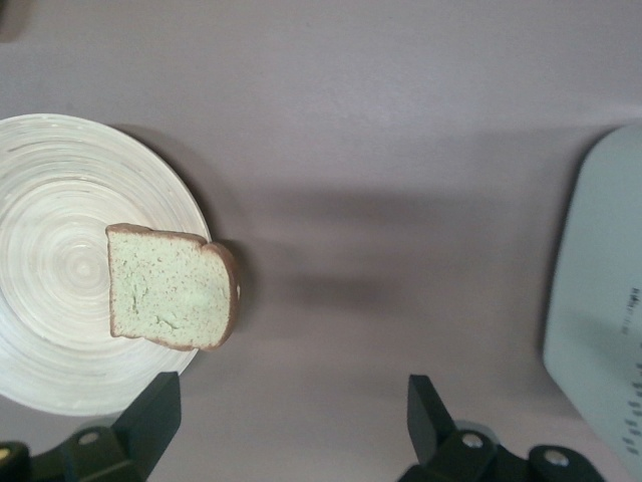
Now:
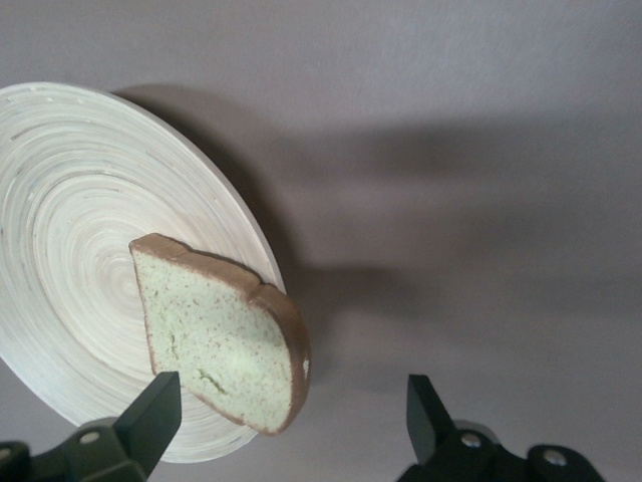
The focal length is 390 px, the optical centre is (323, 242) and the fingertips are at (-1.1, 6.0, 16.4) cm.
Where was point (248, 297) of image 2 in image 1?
[201, 245]
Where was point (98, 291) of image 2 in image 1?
[52, 275]
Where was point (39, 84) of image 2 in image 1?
[50, 115]
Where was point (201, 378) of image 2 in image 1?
[157, 322]
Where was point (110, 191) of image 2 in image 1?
[82, 192]
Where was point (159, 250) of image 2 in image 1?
[132, 228]
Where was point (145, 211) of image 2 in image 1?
[109, 206]
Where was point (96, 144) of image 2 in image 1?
[80, 157]
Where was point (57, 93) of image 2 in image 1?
[63, 121]
